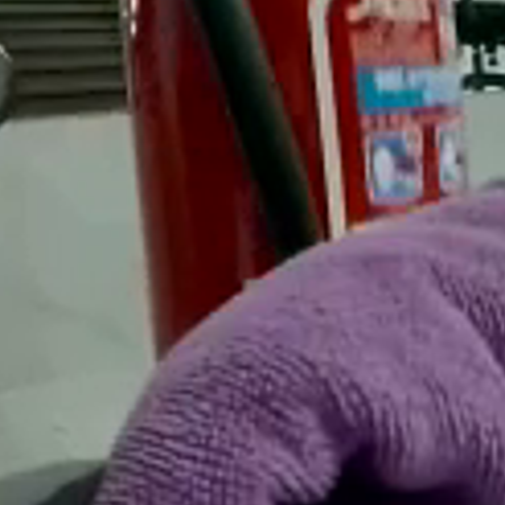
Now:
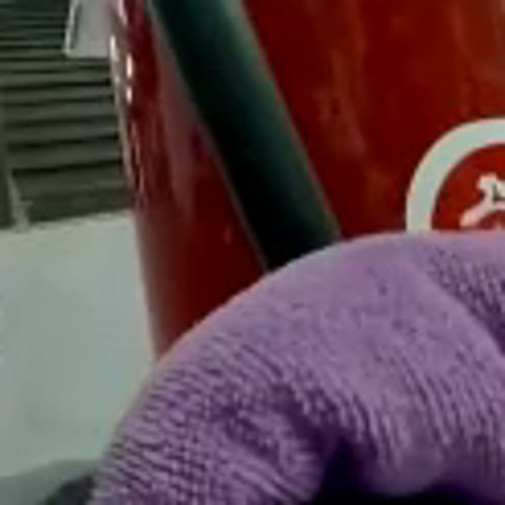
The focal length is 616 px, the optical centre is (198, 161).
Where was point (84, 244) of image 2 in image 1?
[62, 138]
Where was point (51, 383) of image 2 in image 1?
[33, 264]
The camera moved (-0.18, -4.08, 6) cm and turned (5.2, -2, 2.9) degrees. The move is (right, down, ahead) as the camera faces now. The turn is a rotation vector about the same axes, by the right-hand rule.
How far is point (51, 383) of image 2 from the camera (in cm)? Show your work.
In image 1: (33, 264)
Lens distortion: too large to triangulate
Depth ~ 57.7 cm
